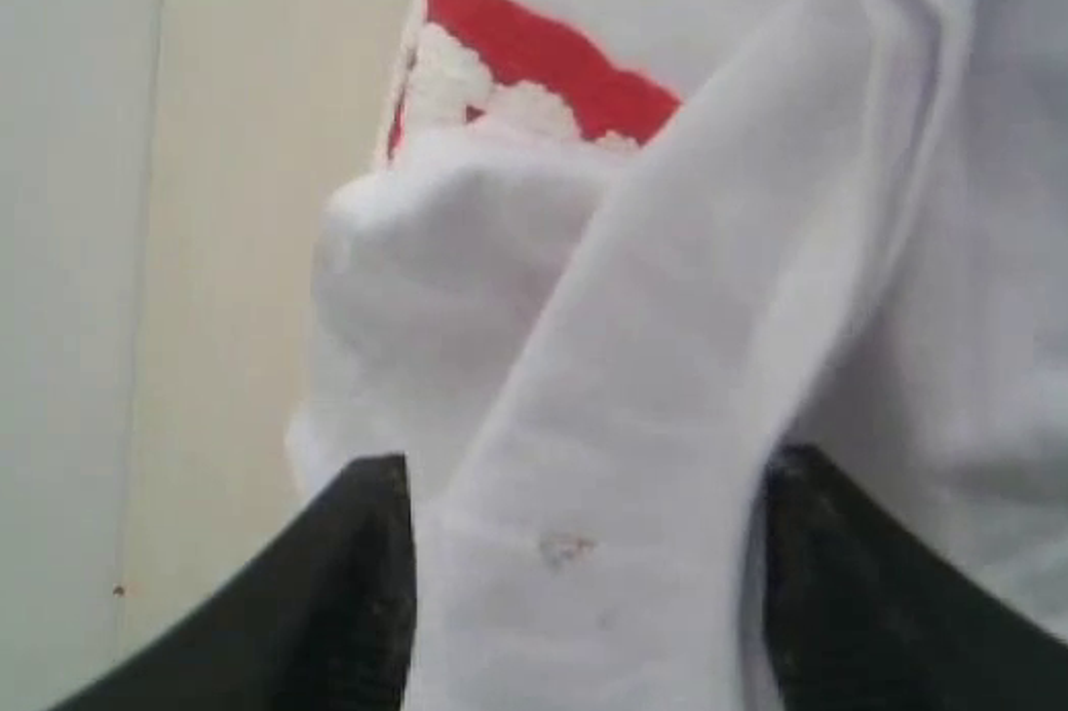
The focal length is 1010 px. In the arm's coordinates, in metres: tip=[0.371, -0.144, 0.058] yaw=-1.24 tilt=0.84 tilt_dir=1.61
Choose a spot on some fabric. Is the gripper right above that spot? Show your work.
Fabric: pixel (912, 231)
Where the gripper would land: (745, 465)
Error right in the image ≈ 0.018 m
Error up in the image ≈ 0.034 m
Image right, in the arm's axes = (cos(yaw), sin(yaw)) = (cos(-1.24), sin(-1.24)) = (0.325, -0.946)
Image up, in the arm's axes = (-sin(yaw), cos(yaw)) = (0.946, 0.325)
Move = error right × image right + error up × image up = 0.018 × (0.325, -0.946) + 0.034 × (0.946, 0.325) = (0.038, -0.006) m
New position = tip + move = (0.371, -0.144) + (0.038, -0.006) = (0.409, -0.150) m
Length of the move = √(0.038² + (-0.006)²) = 0.038 m
Lined up (within 0.02 m)? 0.038 ≥ 0.02, so no
